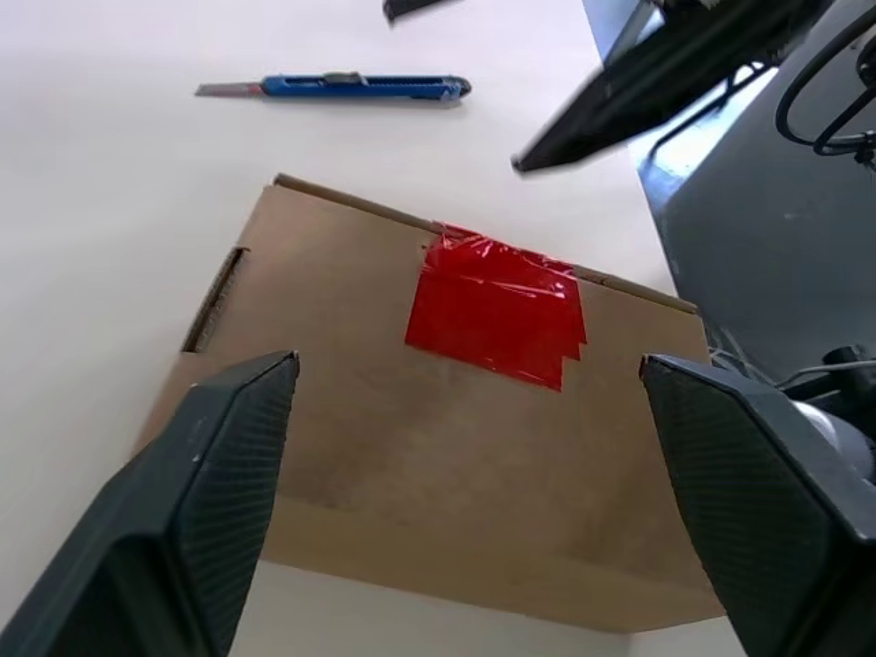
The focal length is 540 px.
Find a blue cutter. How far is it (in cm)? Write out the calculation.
Pixel: (362, 88)
Endpoints: (203, 83), (471, 89)
Apparent span = √((471 - 203)² + (89 - 83)²) = 268 px
Physical span ≈ 13.8 cm
Depth = focal length × physical span / apparent span = 540 × 13.8 / 268 = 27.8 cm
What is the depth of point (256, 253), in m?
0.138
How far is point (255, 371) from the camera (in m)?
0.084
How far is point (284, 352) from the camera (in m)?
0.098
